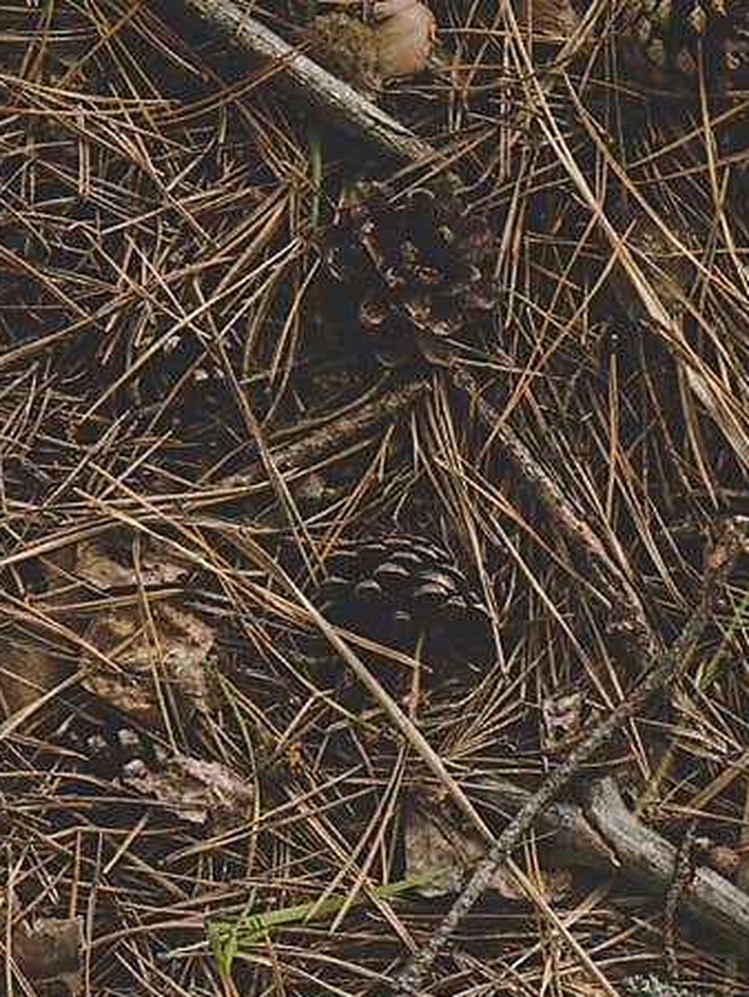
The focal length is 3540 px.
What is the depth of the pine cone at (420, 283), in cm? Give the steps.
Opposite edges: (436, 178), (436, 367)
Physical size ≈ 4.5 cm
Apparent size = 367 - 178 = 189 px
Distance from the camera = focal length × physical size / apparent size = 3540 × 4.5 / 189 = 84.3 cm
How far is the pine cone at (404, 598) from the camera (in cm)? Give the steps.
Opposite edges: (319, 579), (491, 619)
Physical size ≈ 4.2 cm
Apparent size = √((491 - 319)² + (619 - 579)²) = 177 px
Distance from the camera = focal length × physical size / apparent size = 3540 × 4.2 / 177 = 84.0 cm
